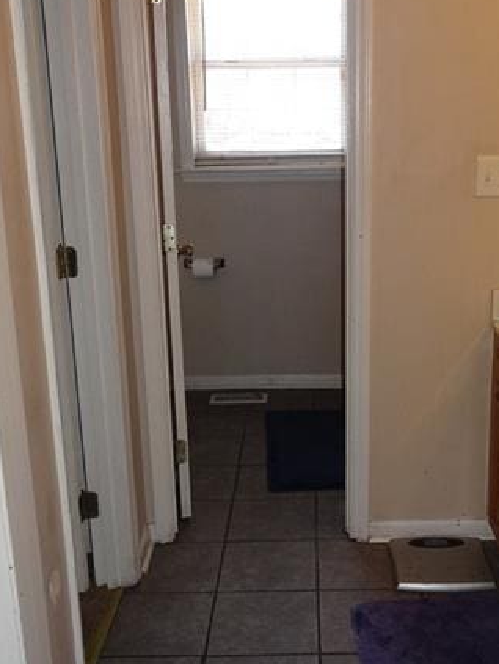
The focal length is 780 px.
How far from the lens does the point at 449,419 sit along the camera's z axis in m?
2.65

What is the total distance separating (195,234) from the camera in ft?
13.9

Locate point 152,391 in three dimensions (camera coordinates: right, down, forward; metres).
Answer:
(-0.33, 0.21, 2.72)

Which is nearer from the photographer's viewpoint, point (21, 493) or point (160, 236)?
point (21, 493)

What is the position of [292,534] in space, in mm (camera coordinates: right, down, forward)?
(161, 748, 2869)

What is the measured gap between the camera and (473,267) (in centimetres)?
252

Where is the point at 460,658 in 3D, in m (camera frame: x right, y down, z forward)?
(0.59, 0.91, 2.14)

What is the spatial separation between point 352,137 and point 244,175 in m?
1.73

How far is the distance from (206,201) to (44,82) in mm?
2027

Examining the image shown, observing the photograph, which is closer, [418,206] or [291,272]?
[418,206]

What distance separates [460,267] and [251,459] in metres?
1.45

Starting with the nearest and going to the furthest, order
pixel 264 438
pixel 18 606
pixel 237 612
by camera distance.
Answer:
pixel 18 606 → pixel 237 612 → pixel 264 438

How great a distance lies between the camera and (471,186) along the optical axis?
2.46m

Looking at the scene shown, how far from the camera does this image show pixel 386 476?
2.72 metres

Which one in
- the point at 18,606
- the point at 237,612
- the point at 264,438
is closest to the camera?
the point at 18,606

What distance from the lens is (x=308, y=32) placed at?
3.97 metres

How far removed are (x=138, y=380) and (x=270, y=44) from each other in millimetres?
2130

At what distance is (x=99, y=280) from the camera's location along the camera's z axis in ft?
7.66

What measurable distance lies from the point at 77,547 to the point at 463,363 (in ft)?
4.55

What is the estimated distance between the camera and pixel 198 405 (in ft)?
13.9

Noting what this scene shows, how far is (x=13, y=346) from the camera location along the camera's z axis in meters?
1.22

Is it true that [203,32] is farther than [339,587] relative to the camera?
Yes

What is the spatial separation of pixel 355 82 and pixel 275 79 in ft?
5.70
